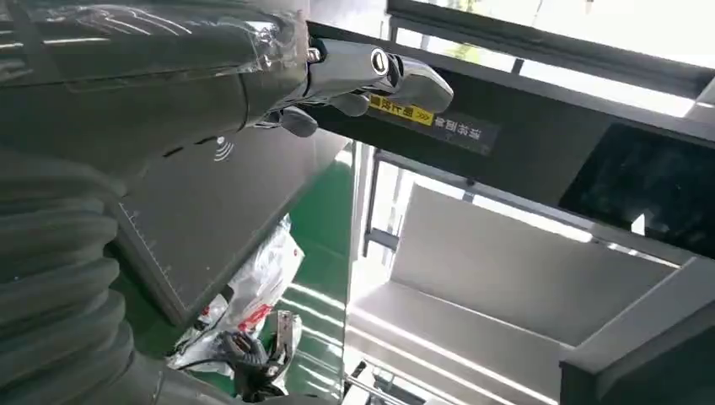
distance from camera to point (605, 132), in millimeters?
Answer: 365 mm.
What's the spatial distance between point (466, 341) and point (565, 132), in millimeters?
Answer: 3442 mm.
Which one's further back, point (594, 113) or point (465, 152)?
Answer: Point (465, 152).
How much farther away does point (466, 341) sit than point (689, 245), in millimeters?
Answer: 3052 mm.
Find the real distance, not the image one, between point (594, 113) and point (689, 245). Measure in millimeters.
Answer: 183 mm.
Where along the depth axis is point (183, 200), counting from the camera, in millimeters?
Answer: 393 mm.
